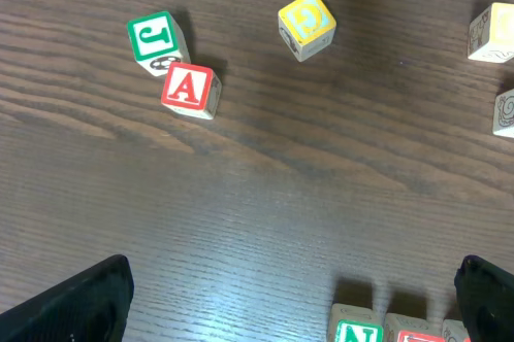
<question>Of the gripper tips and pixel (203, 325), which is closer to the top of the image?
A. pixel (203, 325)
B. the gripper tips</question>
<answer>B. the gripper tips</answer>
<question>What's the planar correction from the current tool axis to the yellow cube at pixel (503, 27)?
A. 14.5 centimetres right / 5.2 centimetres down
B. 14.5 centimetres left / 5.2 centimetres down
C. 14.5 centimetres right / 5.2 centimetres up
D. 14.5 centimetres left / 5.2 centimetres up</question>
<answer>C. 14.5 centimetres right / 5.2 centimetres up</answer>
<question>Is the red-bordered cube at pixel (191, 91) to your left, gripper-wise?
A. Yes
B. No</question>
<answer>A. Yes</answer>
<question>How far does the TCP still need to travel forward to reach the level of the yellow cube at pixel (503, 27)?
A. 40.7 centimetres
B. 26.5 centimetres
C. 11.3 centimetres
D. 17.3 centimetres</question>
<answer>D. 17.3 centimetres</answer>
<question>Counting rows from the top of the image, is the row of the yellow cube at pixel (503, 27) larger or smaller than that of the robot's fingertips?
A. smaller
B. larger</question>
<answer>A. smaller</answer>
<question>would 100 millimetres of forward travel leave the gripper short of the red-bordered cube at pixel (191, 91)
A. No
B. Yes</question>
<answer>B. Yes</answer>
